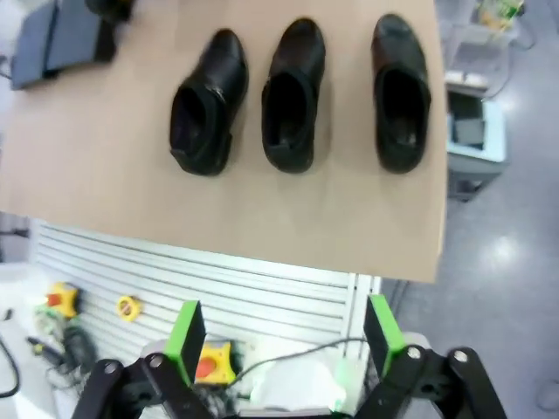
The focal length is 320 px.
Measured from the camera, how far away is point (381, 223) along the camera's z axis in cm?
44.1

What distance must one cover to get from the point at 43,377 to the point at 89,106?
3.056 ft

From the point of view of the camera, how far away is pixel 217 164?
0.480 metres

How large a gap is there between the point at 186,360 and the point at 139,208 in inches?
19.73

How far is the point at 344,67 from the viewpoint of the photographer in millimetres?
467

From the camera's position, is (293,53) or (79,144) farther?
(79,144)

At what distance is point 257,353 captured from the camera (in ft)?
1.997

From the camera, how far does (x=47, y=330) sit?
707 mm

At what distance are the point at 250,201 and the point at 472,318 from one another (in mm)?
1229

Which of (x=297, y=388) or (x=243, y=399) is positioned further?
(x=243, y=399)

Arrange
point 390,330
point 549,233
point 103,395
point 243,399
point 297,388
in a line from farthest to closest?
1. point 549,233
2. point 243,399
3. point 297,388
4. point 390,330
5. point 103,395

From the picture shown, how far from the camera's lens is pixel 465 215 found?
1225 mm

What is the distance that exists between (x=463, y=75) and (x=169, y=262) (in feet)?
4.684

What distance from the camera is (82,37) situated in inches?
21.41

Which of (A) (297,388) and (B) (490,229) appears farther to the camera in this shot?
(B) (490,229)

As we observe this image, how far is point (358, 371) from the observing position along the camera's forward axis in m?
0.550

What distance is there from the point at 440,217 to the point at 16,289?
102.4 centimetres

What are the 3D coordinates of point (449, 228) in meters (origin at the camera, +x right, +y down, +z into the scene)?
(0.737, 0.060, 1.239)

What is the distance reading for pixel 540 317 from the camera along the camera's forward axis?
1.073 metres

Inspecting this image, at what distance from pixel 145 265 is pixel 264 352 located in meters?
0.339

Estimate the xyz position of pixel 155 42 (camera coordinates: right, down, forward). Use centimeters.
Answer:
(-26.5, -36.7, 57.1)

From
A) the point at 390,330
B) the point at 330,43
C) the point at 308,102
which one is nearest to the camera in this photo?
the point at 390,330

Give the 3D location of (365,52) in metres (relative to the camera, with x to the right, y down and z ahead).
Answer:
(0.141, -0.264, 0.459)
